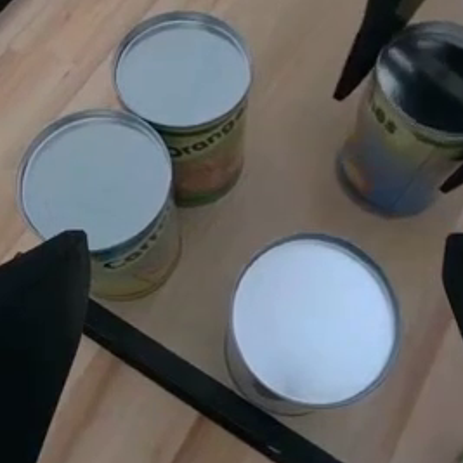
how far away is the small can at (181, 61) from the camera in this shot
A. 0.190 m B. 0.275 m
B
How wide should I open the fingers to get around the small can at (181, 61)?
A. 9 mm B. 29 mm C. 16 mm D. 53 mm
D
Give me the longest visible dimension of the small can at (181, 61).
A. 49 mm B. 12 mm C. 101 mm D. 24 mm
C
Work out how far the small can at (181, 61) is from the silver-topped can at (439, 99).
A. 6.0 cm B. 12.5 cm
B
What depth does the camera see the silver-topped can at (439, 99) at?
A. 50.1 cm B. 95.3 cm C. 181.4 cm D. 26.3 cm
D
